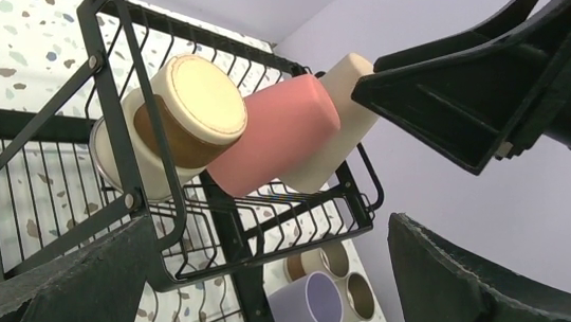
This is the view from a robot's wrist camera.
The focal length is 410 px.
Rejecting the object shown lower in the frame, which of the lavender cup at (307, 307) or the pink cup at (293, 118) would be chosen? the pink cup
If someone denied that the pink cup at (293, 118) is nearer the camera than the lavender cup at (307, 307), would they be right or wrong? wrong
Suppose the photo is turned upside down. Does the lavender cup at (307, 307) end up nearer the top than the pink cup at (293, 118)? yes
